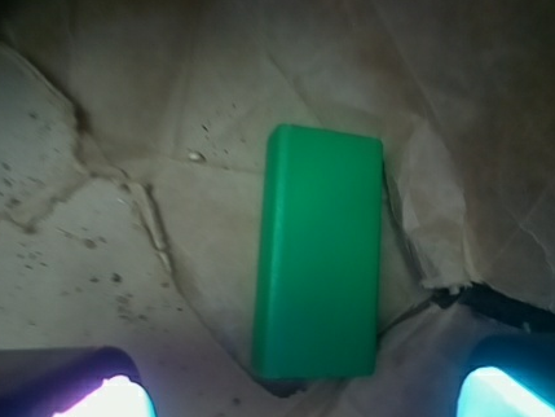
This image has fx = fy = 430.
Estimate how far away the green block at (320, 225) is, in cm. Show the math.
Actual size ≈ 6.9 cm
Endpoints: (313, 377), (325, 130)
Size in pixels = √((325 - 313)² + (377 - 130)²) = 247 px
Depth = focal length × actual size / size in pixels = 430 × 6.9 / 247 = 12.0 cm
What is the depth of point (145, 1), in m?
0.12
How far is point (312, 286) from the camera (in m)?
0.12
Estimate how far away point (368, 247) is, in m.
0.12
